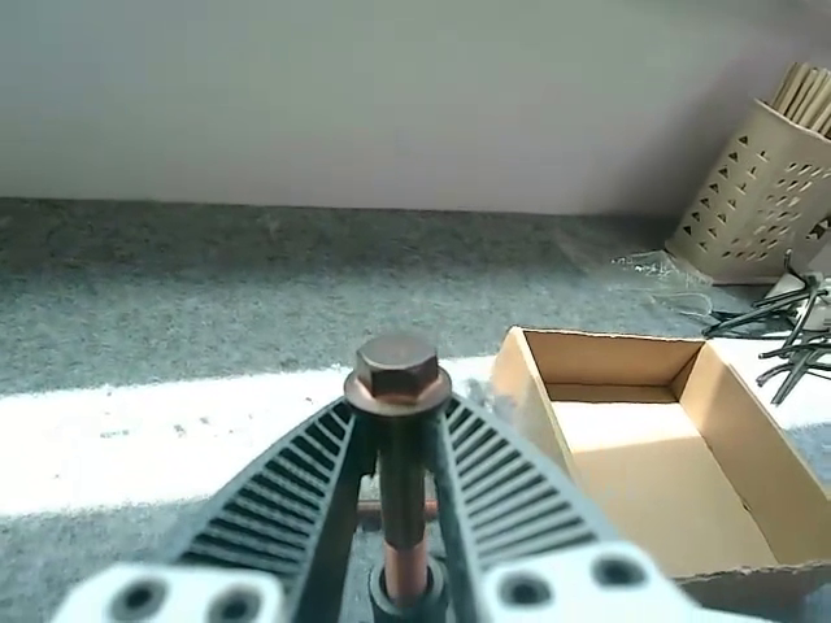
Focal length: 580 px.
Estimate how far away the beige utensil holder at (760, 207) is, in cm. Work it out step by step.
Physical span ~ 15.3 cm
Edges: (721, 282), (814, 132)
Span in the image = sqrt((814 - 721)**2 + (282 - 132)**2) = 176 px
Distance = focal length * physical span / span in the image = 580 * 15.3 / 176 = 50.4 cm
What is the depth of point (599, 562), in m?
0.079
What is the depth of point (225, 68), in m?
0.398
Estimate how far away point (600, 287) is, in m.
0.509
